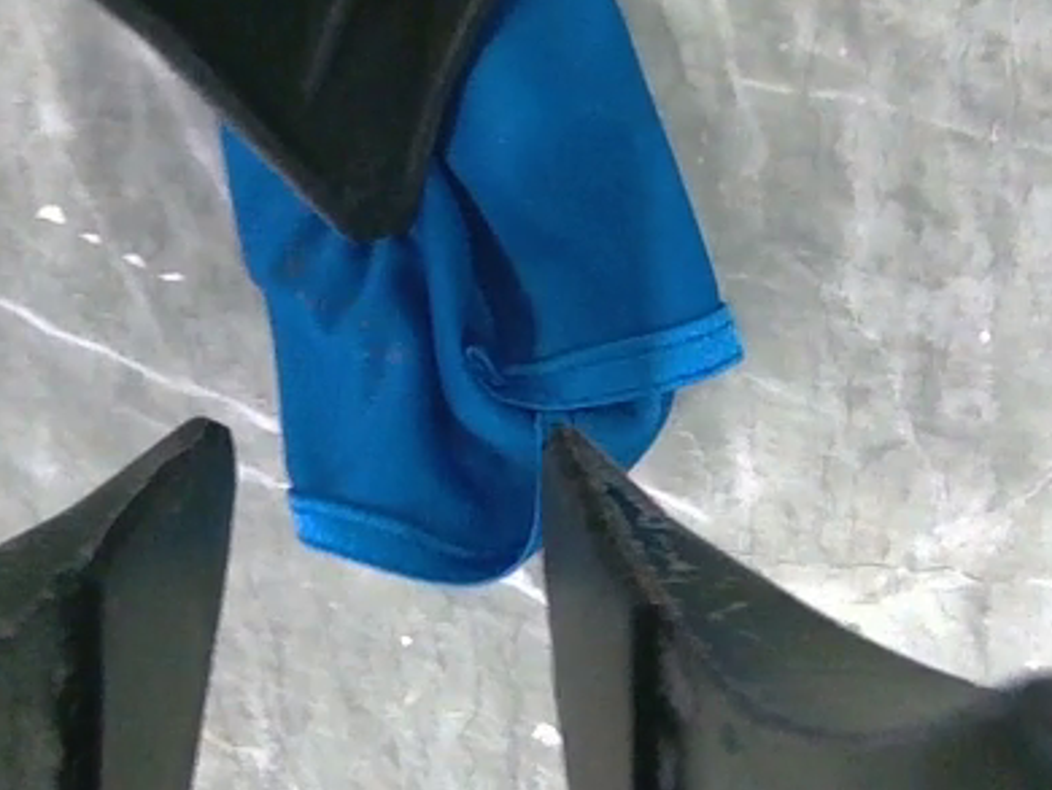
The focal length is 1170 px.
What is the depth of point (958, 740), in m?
0.040
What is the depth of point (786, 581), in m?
0.204
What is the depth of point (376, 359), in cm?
19.4
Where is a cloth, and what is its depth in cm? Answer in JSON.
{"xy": [503, 324], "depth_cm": 19.1}
